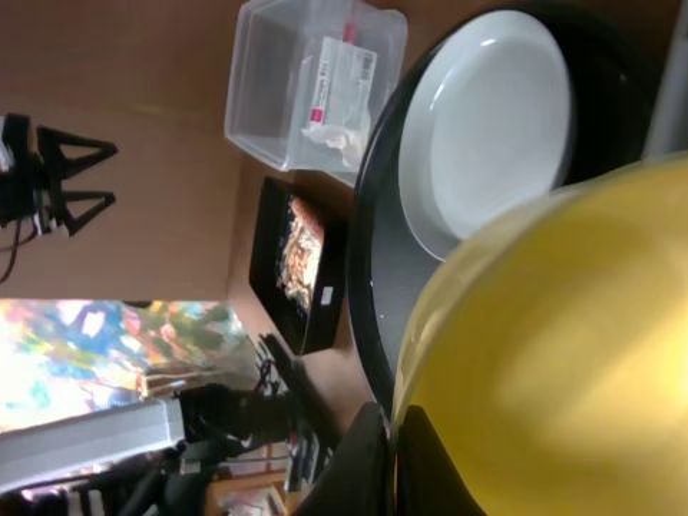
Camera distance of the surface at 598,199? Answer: about 3.9 inches
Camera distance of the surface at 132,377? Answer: about 104.1 inches
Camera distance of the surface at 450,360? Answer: about 4.3 inches
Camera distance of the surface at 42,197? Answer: about 22.1 inches
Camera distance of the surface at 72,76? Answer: about 35.3 inches
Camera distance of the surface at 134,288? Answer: about 41.7 inches
